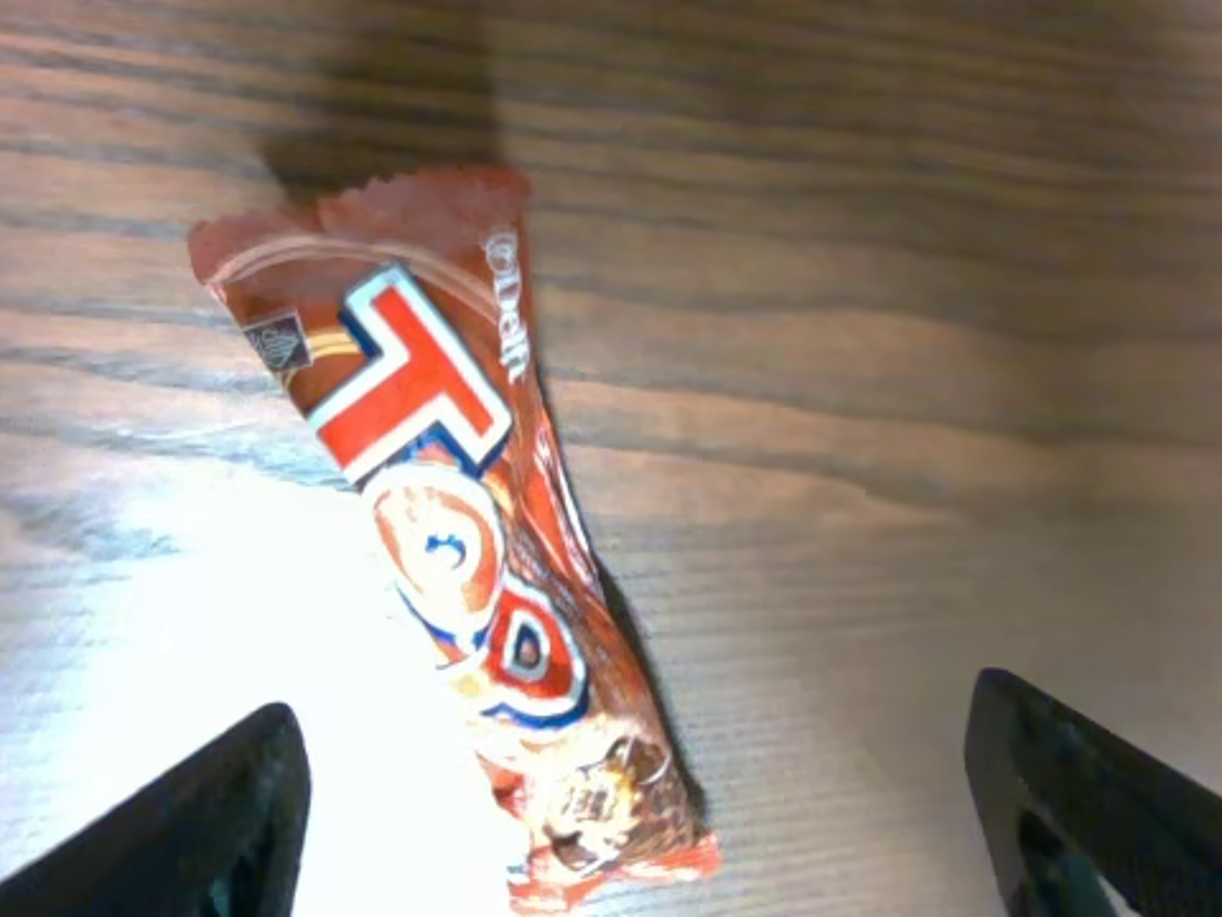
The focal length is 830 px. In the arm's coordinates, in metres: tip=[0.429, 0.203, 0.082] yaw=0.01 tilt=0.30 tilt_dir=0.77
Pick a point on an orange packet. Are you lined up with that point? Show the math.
Orange packet: at (370, 284)
Spot straight below the gripper: (529, 534)
Error right in the image: about -0.026 m
Error up in the image: about 0.053 m
Image right, in the arm's axes = (cos(yaw), sin(yaw)) = (cos(0.01), sin(0.01)) = (1.000, 0.010)
Image up, in the arm's axes = (-sin(yaw), cos(yaw)) = (-0.010, 1.000)
Move = error right * image right + error up * image up = -0.026 * (1.000, 0.010) + 0.053 * (-0.010, 1.000) = (-0.027, 0.053) m
Goal = tip + move = (0.429, 0.203) + (-0.027, 0.053) = (0.402, 0.256) m
Distance to move = sqrt((-0.027)^2 + 0.053^2) = 0.059 m
Lined up (within 0.02 m)? 0.059 >= 0.02, so no
